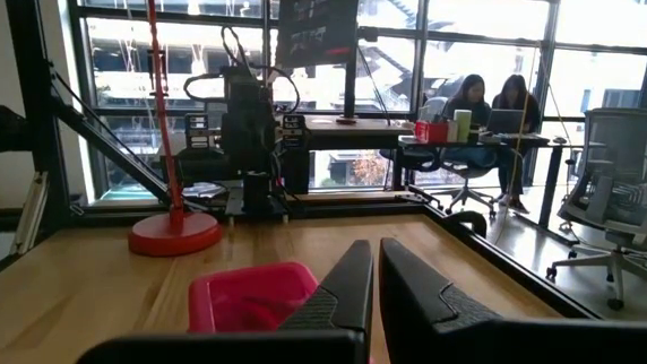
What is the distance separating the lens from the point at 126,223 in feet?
2.28

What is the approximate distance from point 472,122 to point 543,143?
51.4cm

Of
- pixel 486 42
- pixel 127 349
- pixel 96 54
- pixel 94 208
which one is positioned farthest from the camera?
pixel 486 42

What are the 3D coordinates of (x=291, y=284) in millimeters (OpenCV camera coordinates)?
(-35, 113, 402)

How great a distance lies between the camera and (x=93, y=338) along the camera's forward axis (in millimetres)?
385

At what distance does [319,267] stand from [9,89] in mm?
2879

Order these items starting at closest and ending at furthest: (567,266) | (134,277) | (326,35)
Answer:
(134,277) < (326,35) < (567,266)

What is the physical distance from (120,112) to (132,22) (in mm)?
750

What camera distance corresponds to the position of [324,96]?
3.23m

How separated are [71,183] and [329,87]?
8.735 ft

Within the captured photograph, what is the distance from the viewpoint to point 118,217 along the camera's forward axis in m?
0.69

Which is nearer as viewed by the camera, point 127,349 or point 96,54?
point 127,349

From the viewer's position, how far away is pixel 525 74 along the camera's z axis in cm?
359.5

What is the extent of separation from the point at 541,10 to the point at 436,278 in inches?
170.08

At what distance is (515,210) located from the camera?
317.8 cm

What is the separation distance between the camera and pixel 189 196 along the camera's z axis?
31.09 inches

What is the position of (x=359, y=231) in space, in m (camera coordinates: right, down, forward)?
(0.070, 0.095, 0.704)

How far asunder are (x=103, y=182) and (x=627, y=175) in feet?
11.97

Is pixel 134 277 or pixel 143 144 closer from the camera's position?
pixel 134 277

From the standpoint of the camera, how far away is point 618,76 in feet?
12.13

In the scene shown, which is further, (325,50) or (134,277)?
(325,50)

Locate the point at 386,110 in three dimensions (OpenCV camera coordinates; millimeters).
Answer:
(599, -678, 3477)

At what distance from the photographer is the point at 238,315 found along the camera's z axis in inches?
15.20
